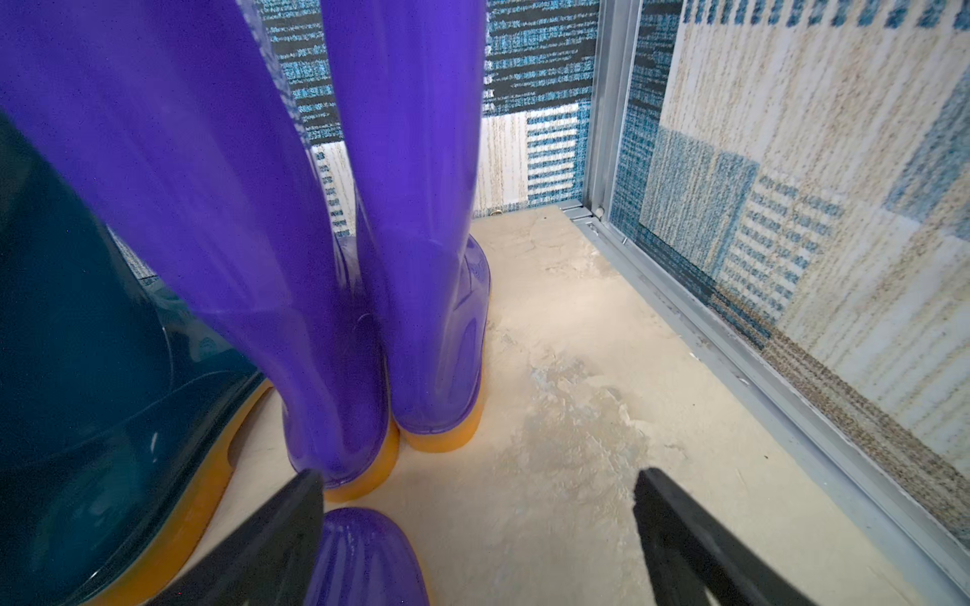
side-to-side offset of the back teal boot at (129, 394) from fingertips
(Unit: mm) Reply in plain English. Approximately 179 millimeters to the left.
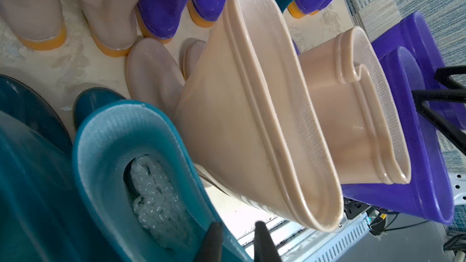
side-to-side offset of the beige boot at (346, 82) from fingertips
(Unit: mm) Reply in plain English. Approximately 100 millimeters to the right.
